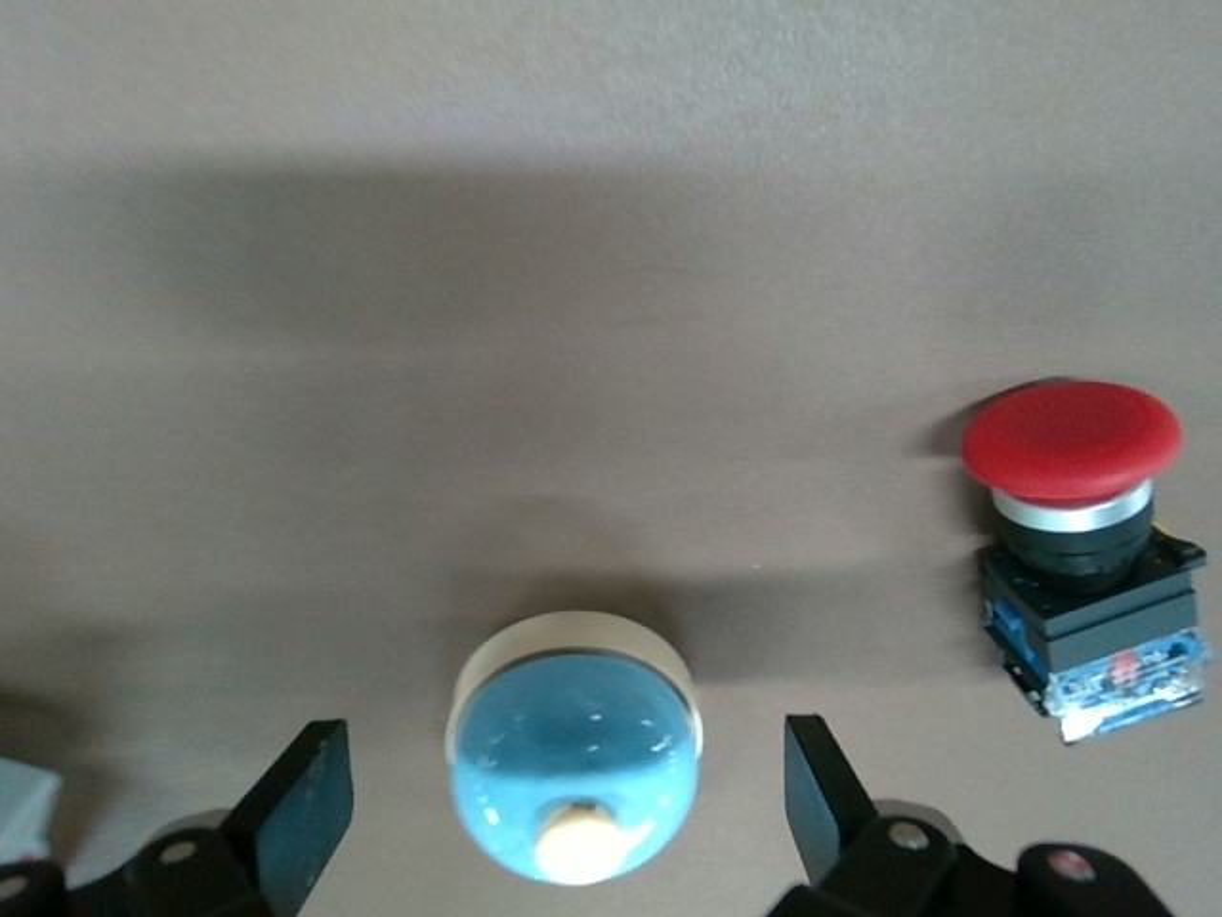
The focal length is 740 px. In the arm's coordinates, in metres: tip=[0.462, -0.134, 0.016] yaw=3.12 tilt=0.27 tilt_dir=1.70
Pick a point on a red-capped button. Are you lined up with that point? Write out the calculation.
Red-capped button: pixel (1054, 440)
Going straight down, the gripper lands at: (566, 730)
Offset right in the picture ~ 0.096 m
Offset up in the picture ~ 0.067 m
Picture right, in the arm's axes = (cos(yaw), sin(yaw)) = (cos(3.12), sin(3.12)) = (-1.000, 0.022)
Picture up, in the arm's axes = (-sin(yaw), cos(yaw)) = (-0.022, -1.000)
Move = offset right * picture right + offset up * picture up = 0.096 * (-1.000, 0.022) + 0.067 * (-0.022, -1.000) = (-0.097, -0.065) m
New position = tip + move = (0.462, -0.134) + (-0.097, -0.065) = (0.365, -0.199) m
Distance to move = sqrt((-0.097)**2 + (-0.065)**2) = 0.117 m
Lined up (within 0.02 m)? 0.117 >= 0.02, so no
